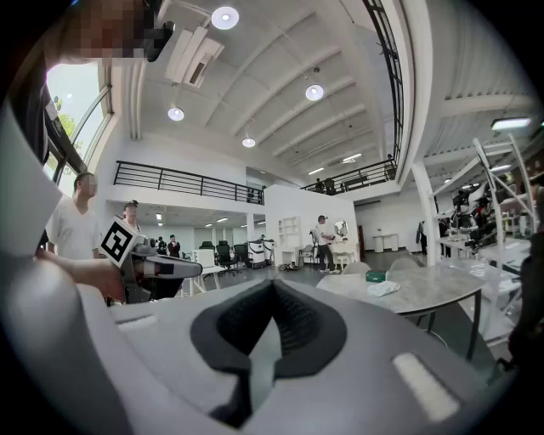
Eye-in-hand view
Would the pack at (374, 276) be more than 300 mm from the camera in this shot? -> yes
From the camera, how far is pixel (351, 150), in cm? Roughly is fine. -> Roughly 716 cm.
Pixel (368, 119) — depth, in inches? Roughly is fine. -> Its depth is about 184 in.
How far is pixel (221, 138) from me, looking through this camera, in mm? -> I'd say 5582 mm.
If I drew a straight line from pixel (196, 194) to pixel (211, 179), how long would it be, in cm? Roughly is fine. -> About 92 cm apart.
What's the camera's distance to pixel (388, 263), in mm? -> About 3133 mm.
